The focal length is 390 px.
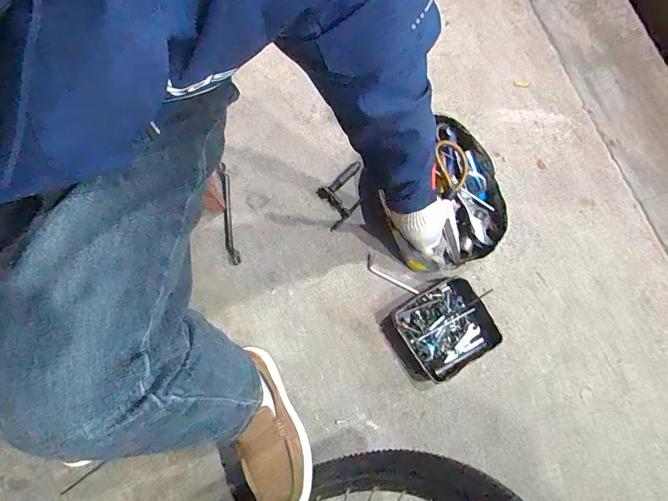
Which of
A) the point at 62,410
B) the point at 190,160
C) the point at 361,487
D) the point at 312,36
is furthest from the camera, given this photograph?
the point at 361,487

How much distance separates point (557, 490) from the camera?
0.684 meters

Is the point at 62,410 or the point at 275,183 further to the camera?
the point at 275,183

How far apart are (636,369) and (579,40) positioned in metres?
0.736

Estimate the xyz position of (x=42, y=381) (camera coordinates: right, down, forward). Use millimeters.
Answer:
(-179, 80, 231)

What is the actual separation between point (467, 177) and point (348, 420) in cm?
52.8

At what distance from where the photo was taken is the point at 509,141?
0.858 meters

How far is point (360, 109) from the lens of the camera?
0.362 m

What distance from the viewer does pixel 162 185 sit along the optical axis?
32.0 cm

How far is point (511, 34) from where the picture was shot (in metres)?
0.912

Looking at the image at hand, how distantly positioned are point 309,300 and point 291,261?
0.087 m

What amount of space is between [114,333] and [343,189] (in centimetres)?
60.5

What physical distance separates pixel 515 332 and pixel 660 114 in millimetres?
589

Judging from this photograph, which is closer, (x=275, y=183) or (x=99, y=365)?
(x=99, y=365)

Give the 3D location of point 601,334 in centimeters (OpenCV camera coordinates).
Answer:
(51.2, 16.2, 75.5)

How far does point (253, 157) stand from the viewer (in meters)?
0.830

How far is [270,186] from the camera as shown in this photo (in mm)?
821

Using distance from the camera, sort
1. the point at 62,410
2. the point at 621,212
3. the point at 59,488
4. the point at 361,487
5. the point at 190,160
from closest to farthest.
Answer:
the point at 62,410 → the point at 190,160 → the point at 361,487 → the point at 59,488 → the point at 621,212

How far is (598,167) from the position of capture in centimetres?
83.6

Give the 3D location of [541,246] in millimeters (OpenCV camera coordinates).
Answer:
(424, -8, 802)

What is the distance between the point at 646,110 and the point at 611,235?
314 millimetres

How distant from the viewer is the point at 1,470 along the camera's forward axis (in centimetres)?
69.0

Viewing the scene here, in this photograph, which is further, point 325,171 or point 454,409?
point 325,171
